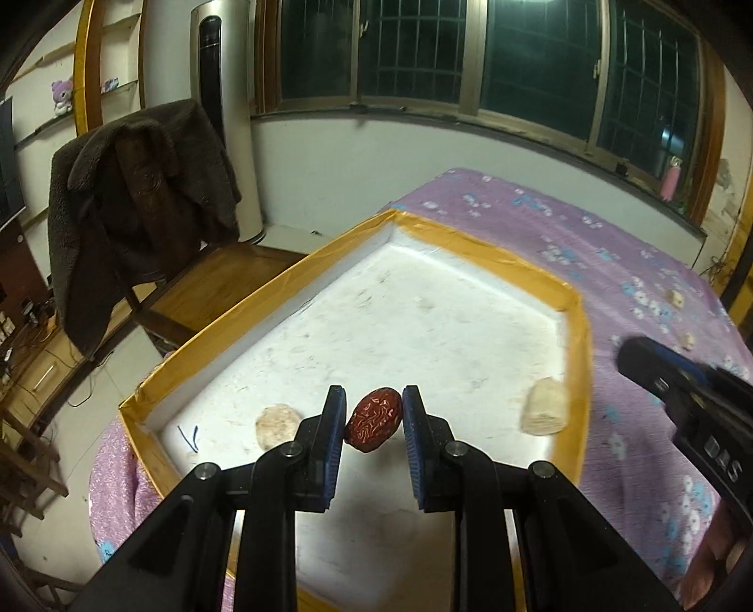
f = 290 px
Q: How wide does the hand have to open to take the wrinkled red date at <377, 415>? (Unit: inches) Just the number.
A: 0.7
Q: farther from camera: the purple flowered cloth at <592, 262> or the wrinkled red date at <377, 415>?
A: purple flowered cloth
